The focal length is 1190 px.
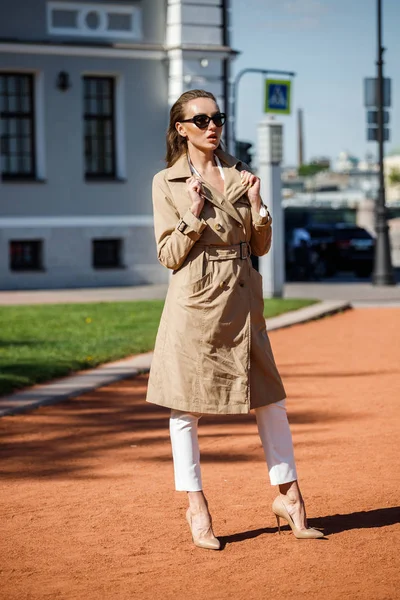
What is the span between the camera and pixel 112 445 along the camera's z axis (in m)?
7.93

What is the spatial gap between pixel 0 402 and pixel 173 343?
4519 mm

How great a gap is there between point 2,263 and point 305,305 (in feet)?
24.7

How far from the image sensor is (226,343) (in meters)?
5.29

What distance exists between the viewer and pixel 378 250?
979 inches

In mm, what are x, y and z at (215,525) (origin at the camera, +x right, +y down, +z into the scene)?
(74, 1080, 5695)

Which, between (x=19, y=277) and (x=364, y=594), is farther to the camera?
(x=19, y=277)

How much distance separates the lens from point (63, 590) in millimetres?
4699

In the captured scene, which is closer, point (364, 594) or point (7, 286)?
point (364, 594)

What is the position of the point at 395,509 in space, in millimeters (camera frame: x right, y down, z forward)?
(971, 1041, 5910)

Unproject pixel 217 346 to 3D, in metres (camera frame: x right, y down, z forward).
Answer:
(0.08, 0.21, 5.29)

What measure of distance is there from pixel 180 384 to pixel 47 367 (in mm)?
6338

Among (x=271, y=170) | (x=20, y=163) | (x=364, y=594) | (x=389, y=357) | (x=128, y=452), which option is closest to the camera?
(x=364, y=594)

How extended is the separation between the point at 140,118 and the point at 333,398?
16290 millimetres

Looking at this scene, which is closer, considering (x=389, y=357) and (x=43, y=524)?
(x=43, y=524)

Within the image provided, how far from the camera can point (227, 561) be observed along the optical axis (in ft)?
16.6

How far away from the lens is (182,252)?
17.2 feet

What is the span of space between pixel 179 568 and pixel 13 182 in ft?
64.8

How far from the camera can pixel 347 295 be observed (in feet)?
72.4

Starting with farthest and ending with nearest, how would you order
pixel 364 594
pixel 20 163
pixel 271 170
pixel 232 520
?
pixel 20 163
pixel 271 170
pixel 232 520
pixel 364 594

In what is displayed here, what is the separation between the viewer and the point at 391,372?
11281 millimetres

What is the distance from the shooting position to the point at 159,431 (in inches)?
334

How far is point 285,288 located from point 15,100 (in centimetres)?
675
